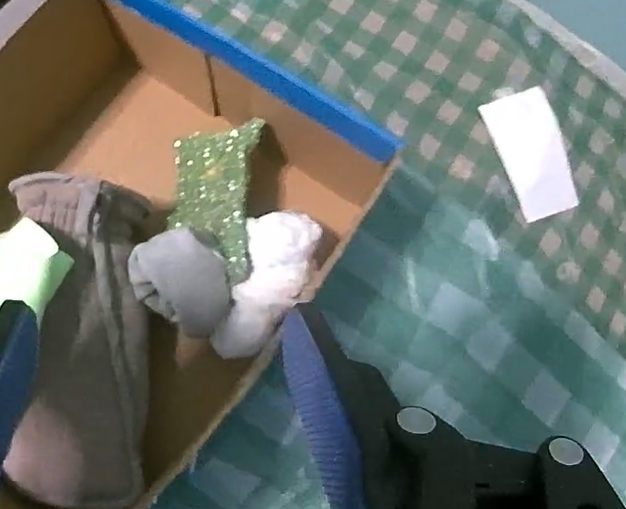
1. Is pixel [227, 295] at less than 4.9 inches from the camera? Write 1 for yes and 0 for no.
0
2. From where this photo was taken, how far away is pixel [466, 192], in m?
0.74 meters
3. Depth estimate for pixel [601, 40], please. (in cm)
73 centimeters
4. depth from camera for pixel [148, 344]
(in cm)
34 centimeters
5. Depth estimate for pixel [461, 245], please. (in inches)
15 inches
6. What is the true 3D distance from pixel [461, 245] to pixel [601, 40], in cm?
60 centimeters
